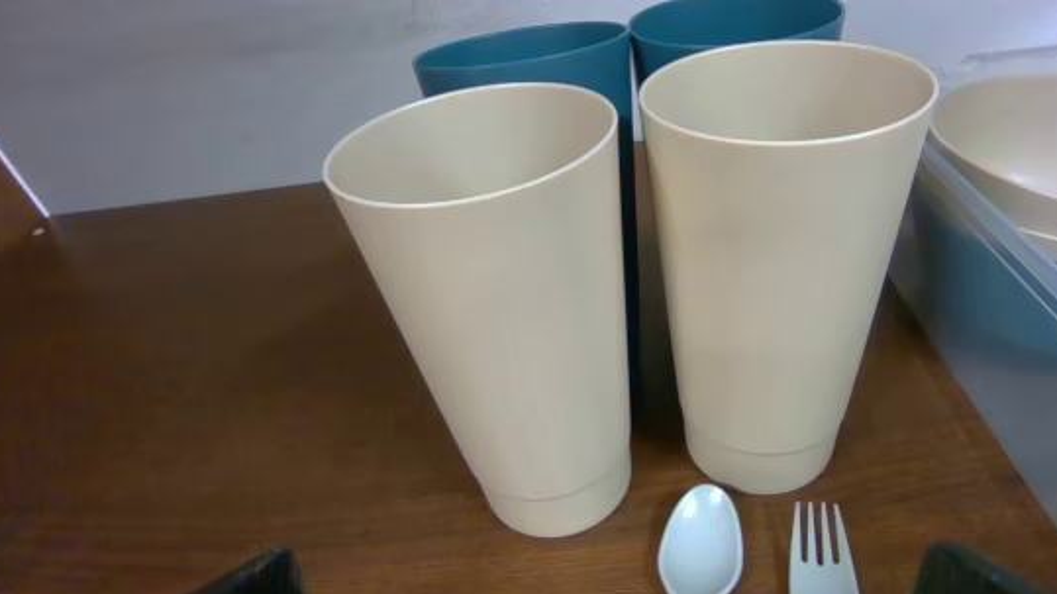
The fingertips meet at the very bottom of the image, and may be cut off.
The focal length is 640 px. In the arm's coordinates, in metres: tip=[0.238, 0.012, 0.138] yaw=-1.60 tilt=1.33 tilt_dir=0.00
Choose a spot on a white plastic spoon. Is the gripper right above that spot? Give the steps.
White plastic spoon: at (701, 547)
Where the gripper would land: below the image
Error right in the image ≈ 0.019 m
Error up in the image ≈ 0.097 m
Image right, in the arm's axes = (cos(yaw), sin(yaw)) = (cos(-1.60), sin(-1.60)) = (-0.029, -1.000)
Image up, in the arm's axes = (-sin(yaw), cos(yaw)) = (1.000, -0.029)
Move = error right · image right + error up · image up = 0.019 · (-0.029, -1.000) + 0.097 · (1.000, -0.029) = (0.096, -0.022) m
Goal = tip + move = (0.238, 0.012) + (0.096, -0.022) = (0.334, -0.010) m
Distance to move = √(0.096² + (-0.022)²) = 0.098 m
Lined up (within 0.02 m)? 0.098 ≥ 0.02, so no
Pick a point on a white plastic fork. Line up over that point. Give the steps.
White plastic fork: at (822, 577)
Where the gripper would land: below the image
Error right in the image ≈ 0.066 m
Error up in the image ≈ 0.083 m
Image right, in the arm's axes = (cos(yaw), sin(yaw)) = (cos(-1.60), sin(-1.60)) = (-0.029, -1.000)
Image up, in the arm's axes = (-sin(yaw), cos(yaw)) = (1.000, -0.029)
Move = error right · image right + error up · image up = 0.066 · (-0.029, -1.000) + 0.083 · (1.000, -0.029) = (0.081, -0.068) m
Goal = tip + move = (0.238, 0.012) + (0.081, -0.068) = (0.319, -0.056) m
Distance to move = √(0.081² + (-0.068)²) = 0.106 m
Lined up already (within 0.02 m)? 0.106 ≥ 0.02, so no
